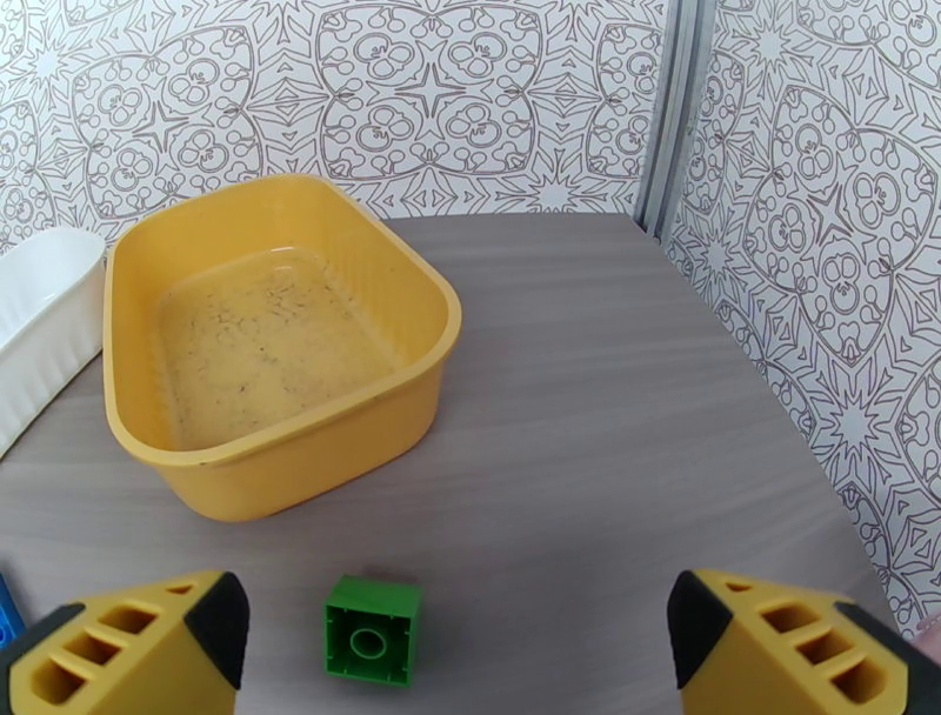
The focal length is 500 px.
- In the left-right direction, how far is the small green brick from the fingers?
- About 3.5 centimetres left, I think.
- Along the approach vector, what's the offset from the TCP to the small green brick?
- Approx. 3.8 centimetres.
